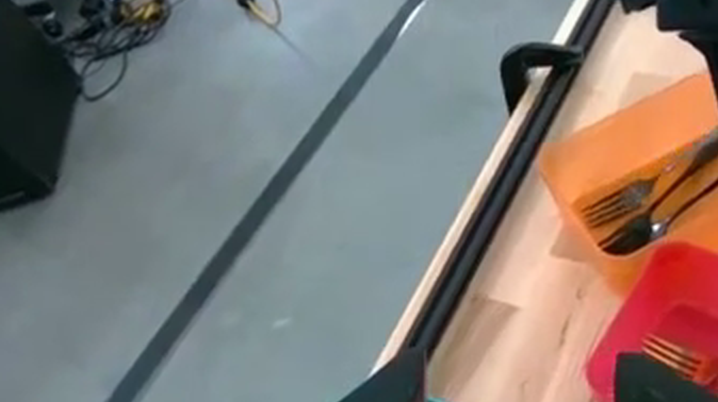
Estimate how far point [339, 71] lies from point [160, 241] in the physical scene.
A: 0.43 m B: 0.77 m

B: 0.77 m

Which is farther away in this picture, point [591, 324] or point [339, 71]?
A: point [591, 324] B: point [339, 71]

B: point [339, 71]

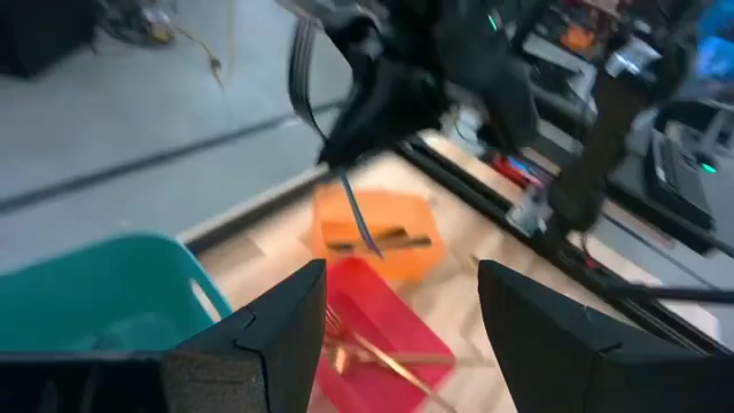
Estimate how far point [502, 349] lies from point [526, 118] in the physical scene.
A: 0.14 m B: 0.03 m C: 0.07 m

A: 0.14 m

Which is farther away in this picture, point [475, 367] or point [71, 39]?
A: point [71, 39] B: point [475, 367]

A: point [71, 39]

